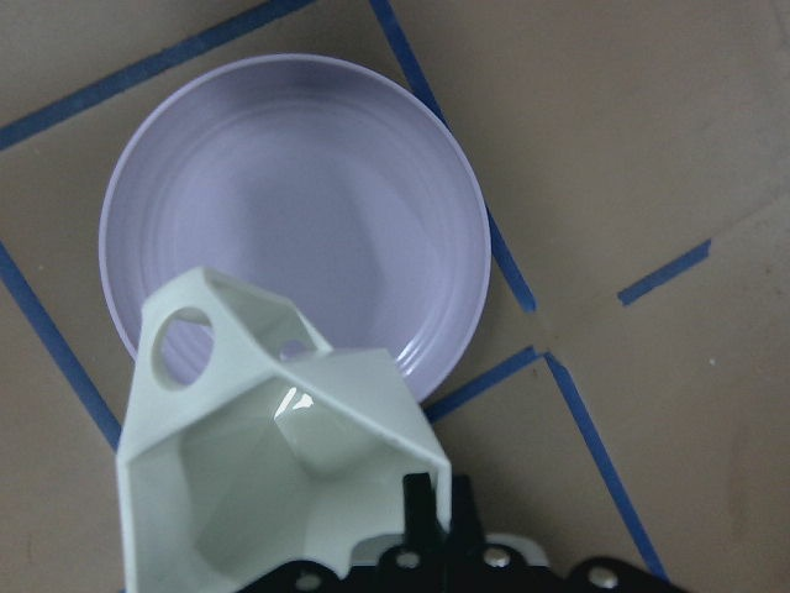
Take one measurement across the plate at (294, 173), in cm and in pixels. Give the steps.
Actual size: about 19.8 cm
Edge pixels: (109, 187), (488, 246)
Size in pixels = sqrt((488 - 109)^2 + (246 - 187)^2) = 384 px
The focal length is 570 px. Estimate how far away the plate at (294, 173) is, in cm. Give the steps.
Depth = focal length * actual size / size in pixels = 570 * 19.8 / 384 = 29.4 cm
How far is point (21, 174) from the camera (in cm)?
28.9
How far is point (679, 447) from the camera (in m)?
0.381
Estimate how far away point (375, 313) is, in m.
0.328
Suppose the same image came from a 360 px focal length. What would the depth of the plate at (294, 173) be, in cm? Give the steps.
Depth = focal length * actual size / size in pixels = 360 * 19.8 / 384 = 18.6 cm
